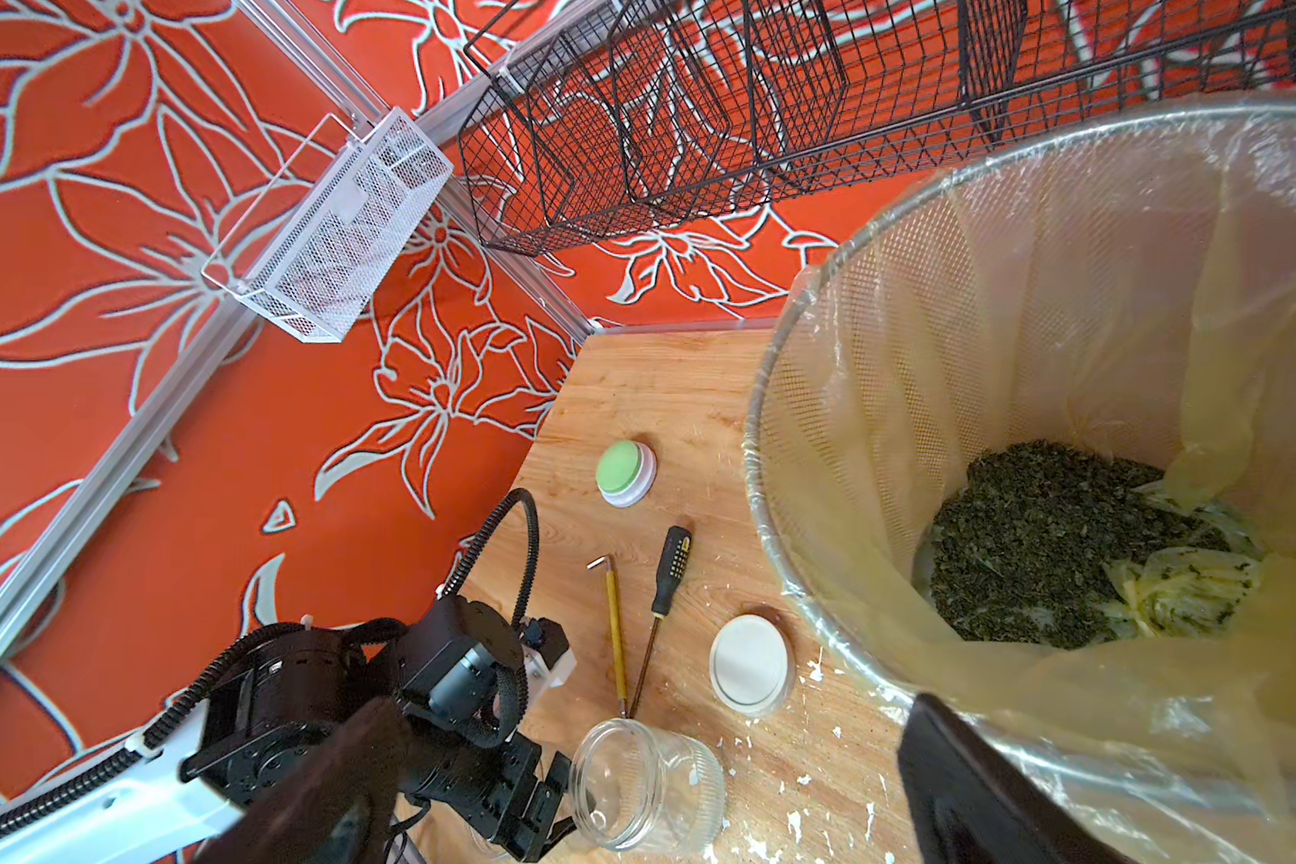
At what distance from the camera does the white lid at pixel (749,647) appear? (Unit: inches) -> Around 19.3in
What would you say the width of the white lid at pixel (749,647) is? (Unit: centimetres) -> Around 7.9cm
